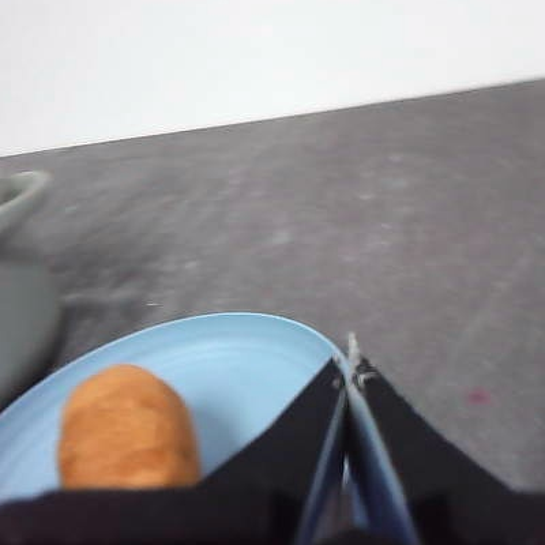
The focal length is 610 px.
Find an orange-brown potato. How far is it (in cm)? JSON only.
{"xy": [127, 438], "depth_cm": 24.6}
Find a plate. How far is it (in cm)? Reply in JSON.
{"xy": [236, 367], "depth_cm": 34.8}
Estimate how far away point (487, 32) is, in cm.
71.4
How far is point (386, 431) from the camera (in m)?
0.10
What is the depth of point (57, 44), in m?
0.80
